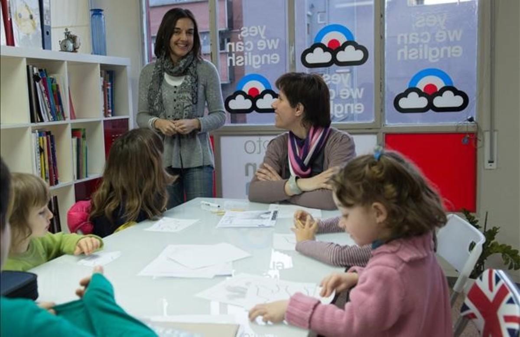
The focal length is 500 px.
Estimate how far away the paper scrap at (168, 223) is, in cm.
197.8
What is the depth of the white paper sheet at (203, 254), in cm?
156.1
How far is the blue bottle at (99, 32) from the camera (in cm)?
366.8
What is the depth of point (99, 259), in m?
1.54
